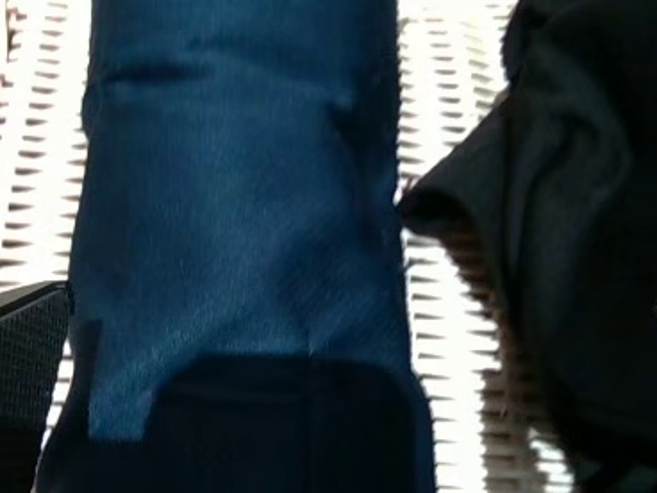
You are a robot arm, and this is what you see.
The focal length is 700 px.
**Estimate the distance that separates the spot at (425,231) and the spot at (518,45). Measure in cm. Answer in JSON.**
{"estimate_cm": 6}

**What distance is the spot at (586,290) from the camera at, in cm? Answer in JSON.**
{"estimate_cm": 14}

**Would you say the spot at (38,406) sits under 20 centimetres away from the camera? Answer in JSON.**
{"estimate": true}

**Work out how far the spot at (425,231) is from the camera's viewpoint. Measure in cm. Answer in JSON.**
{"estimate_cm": 20}

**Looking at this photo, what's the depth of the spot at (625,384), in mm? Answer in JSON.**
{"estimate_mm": 137}

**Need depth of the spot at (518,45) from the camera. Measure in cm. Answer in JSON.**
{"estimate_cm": 19}

